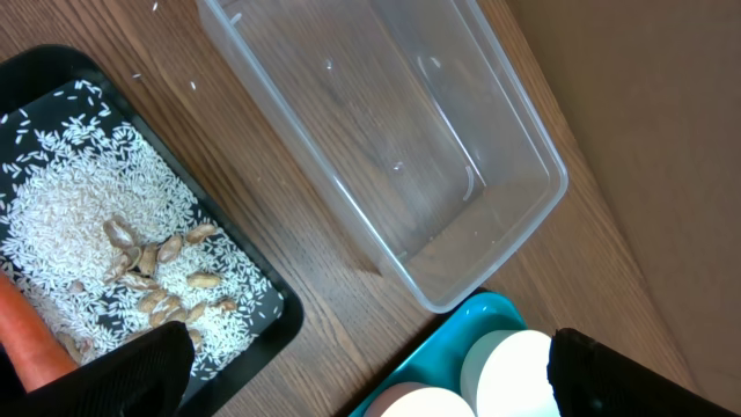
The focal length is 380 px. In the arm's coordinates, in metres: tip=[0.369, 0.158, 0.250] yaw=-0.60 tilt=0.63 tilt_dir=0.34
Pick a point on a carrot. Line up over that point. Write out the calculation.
Carrot: pixel (42, 360)
Spot straight below the gripper: (254, 257)
Gap right in the picture ≈ -0.139 m
Gap up in the picture ≈ -0.064 m
Picture right, in the arm's axes = (cos(yaw), sin(yaw)) = (cos(-0.60), sin(-0.60)) = (0.825, -0.565)
Picture up, in the arm's axes = (-sin(yaw), cos(yaw)) = (0.565, 0.825)
Move = gap right · picture right + gap up · picture up = -0.139 · (0.825, -0.565) + (-0.064) · (0.565, 0.825) = (-0.151, 0.026) m
Goal = tip + move = (0.369, 0.158) + (-0.151, 0.026) = (0.218, 0.184) m
Length of the move = √((-0.151)² + 0.026²) = 0.153 m
Lined up already (within 0.02 m)? 0.153 ≥ 0.02, so no
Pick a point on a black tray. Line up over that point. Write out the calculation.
Black tray: pixel (50, 65)
Spot straight below the gripper: (254, 257)
Gap right in the picture ≈ -0.142 m
Gap up in the picture ≈ 0.138 m
Picture right, in the arm's axes = (cos(yaw), sin(yaw)) = (cos(-0.60), sin(-0.60)) = (0.825, -0.565)
Picture up, in the arm's axes = (-sin(yaw), cos(yaw)) = (0.565, 0.825)
Move = gap right · picture right + gap up · picture up = -0.142 · (0.825, -0.565) + 0.138 · (0.565, 0.825) = (-0.039, 0.194) m
Goal = tip + move = (0.369, 0.158) + (-0.039, 0.194) = (0.330, 0.352) m
Length of the move = √((-0.039)² + 0.194²) = 0.198 m
Lined up already (within 0.02 m)? 0.198 ≥ 0.02, so no
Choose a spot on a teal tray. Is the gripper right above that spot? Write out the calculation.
Teal tray: pixel (484, 314)
Spot straight below the gripper: (254, 257)
Gap right in the picture ≈ 0.247 m
Gap up in the picture ≈ -0.069 m
Picture right, in the arm's axes = (cos(yaw), sin(yaw)) = (cos(-0.60), sin(-0.60)) = (0.825, -0.565)
Picture up, in the arm's axes = (-sin(yaw), cos(yaw)) = (0.565, 0.825)
Move = gap right · picture right + gap up · picture up = 0.247 · (0.825, -0.565) + (-0.069) · (0.565, 0.825) = (0.165, -0.196) m
Goal = tip + move = (0.369, 0.158) + (0.165, -0.196) = (0.534, -0.038) m
Length of the move = √(0.165² + (-0.196)²) = 0.256 m
Lined up (within 0.02 m)? 0.256 ≥ 0.02, so no
